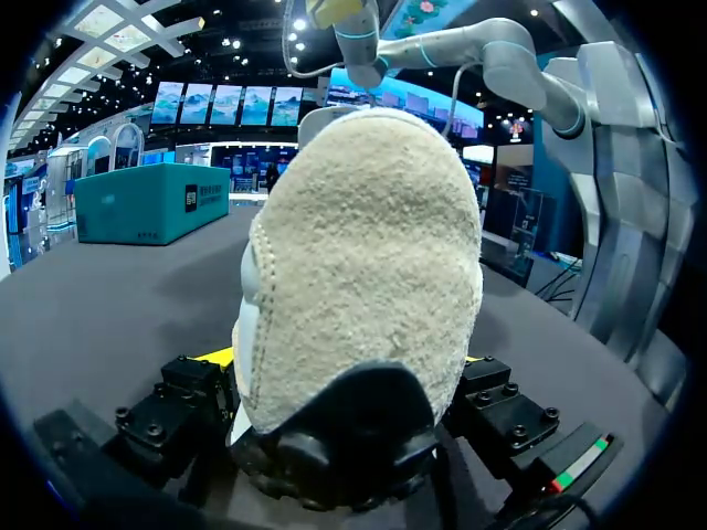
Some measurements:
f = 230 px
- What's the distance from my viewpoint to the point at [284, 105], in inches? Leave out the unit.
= 170.1
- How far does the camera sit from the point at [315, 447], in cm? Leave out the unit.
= 4.4
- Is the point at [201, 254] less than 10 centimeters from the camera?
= no
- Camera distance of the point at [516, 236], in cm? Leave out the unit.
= 199.4
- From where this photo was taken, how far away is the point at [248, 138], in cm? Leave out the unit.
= 445.8
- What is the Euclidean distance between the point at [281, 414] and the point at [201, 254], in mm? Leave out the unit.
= 320
